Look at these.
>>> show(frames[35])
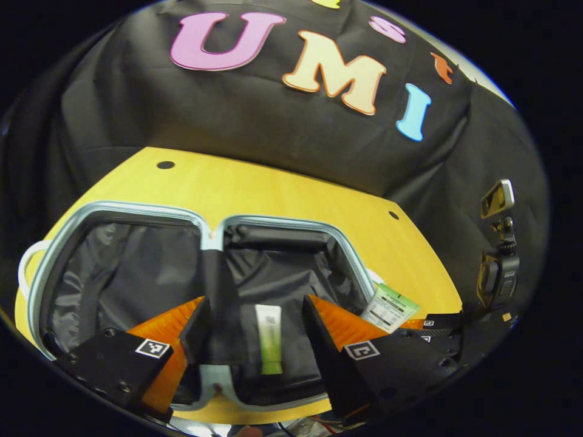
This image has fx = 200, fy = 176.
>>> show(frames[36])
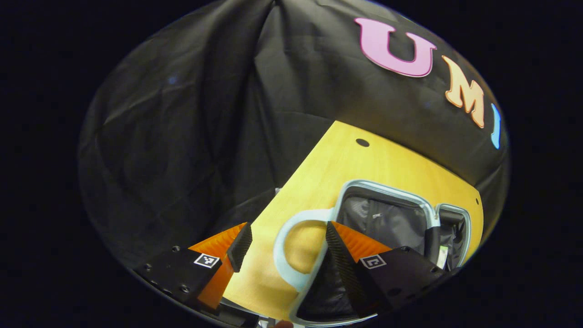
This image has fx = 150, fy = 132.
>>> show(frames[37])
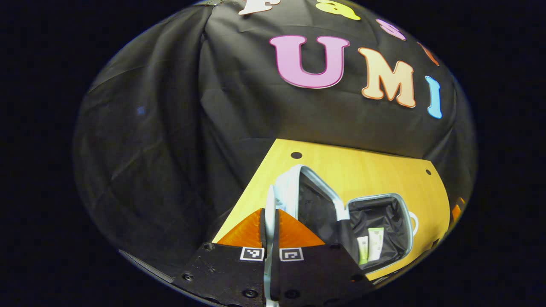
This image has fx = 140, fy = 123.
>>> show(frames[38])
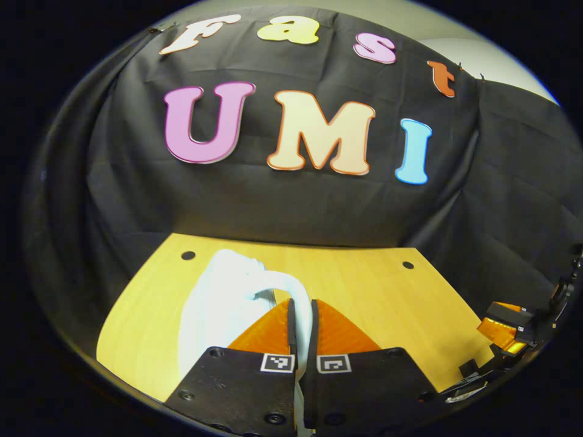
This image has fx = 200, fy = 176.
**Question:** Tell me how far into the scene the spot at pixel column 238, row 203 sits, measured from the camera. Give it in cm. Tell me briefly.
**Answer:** 63.5 cm from the camera.

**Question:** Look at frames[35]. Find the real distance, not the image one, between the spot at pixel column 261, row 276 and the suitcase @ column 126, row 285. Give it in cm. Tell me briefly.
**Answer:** ~19.1 cm

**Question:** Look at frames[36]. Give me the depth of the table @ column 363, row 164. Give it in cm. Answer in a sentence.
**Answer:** The camera is 38.2 cm from the table @ column 363, row 164.

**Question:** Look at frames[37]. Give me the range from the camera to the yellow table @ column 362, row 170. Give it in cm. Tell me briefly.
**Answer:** Roughly 50.1 cm.

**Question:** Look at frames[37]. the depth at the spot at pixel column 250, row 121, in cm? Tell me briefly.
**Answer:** 69.1 cm, roughly.

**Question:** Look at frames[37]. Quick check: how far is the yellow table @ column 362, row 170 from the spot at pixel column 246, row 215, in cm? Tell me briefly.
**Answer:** Roughly 50.8 cm.

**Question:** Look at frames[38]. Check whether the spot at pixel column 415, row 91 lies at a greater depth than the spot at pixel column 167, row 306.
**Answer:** yes

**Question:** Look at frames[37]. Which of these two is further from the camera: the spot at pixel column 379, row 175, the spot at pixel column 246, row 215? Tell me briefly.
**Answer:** The spot at pixel column 379, row 175.

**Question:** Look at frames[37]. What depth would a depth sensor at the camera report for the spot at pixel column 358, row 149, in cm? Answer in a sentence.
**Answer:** I'd say 61.5 cm.

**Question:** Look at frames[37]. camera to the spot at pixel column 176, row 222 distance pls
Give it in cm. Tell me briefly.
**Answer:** Roughly 46.0 cm.

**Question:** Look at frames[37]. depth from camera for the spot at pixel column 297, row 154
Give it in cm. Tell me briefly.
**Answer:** Roughly 62.7 cm from the viewpoint.

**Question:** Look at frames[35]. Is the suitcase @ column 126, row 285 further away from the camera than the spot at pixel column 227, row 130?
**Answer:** no

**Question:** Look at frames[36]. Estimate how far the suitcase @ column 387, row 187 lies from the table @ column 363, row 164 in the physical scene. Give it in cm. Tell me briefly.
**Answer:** About 16.8 cm, straight-line.

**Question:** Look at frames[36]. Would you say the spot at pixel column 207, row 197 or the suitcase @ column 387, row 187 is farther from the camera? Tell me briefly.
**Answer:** the spot at pixel column 207, row 197

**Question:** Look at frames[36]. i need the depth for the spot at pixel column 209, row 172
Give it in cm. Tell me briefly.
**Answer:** Roughly 47.9 cm from the viewpoint.

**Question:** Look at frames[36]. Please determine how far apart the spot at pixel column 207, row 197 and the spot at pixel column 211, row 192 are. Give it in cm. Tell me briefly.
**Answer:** About 2.8 cm apart.

